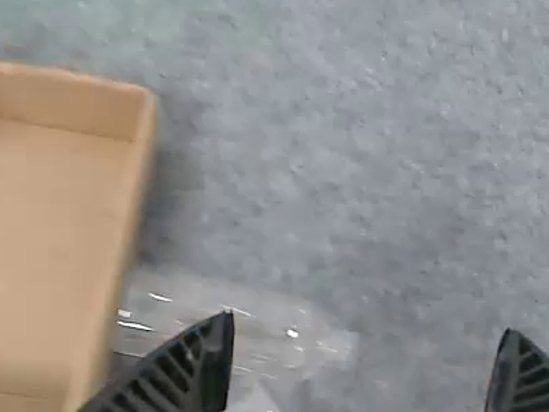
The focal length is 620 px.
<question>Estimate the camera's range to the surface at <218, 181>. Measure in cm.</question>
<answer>34.9</answer>
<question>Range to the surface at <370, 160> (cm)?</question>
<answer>36.4</answer>
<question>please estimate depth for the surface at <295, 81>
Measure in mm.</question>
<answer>379</answer>
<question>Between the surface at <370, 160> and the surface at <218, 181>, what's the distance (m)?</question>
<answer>0.090</answer>
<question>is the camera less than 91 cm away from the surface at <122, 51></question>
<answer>yes</answer>
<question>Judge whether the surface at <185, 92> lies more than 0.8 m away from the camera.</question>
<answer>no</answer>
